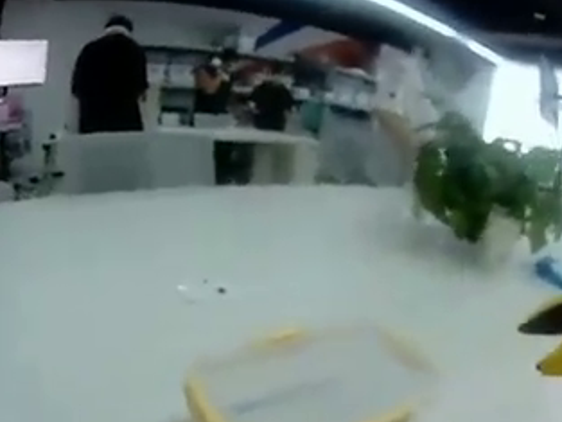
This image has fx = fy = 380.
### From the camera, how far is the spot at pixel x=471, y=219? Answer in cm. Roughly is fine. Tell me briefly.
The spot at pixel x=471, y=219 sits about 70 centimeters away.

### closer one? the spot at pixel x=483, y=236 / the spot at pixel x=51, y=87
Tell me briefly.
The spot at pixel x=483, y=236 is nearer the lens.

### What's the depth of the spot at pixel x=465, y=209 in this frame? Answer in cm. Roughly is fine. Tell me briefly.
Around 70 centimeters.

### From where this photo was taken, how far away is the spot at pixel x=151, y=397? Answer in cm. Roughly is fine. Tell me briefly.
Roughly 29 centimeters from the viewpoint.

### Where along the depth axis is the spot at pixel x=557, y=282, counting from the camera? Answer in cm. Roughly is fine. Tell me briefly.
Estimated at 65 centimeters.

### please estimate depth for the spot at pixel x=293, y=176
Answer in cm. Roughly is fine. Tell me briefly.
Somewhere near 326 centimeters.

### The spot at pixel x=465, y=209 from the spot at pixel x=293, y=176, distance? Answer in cm. Roughly is fine. Tell me briefly.
Looks like 258 centimeters.

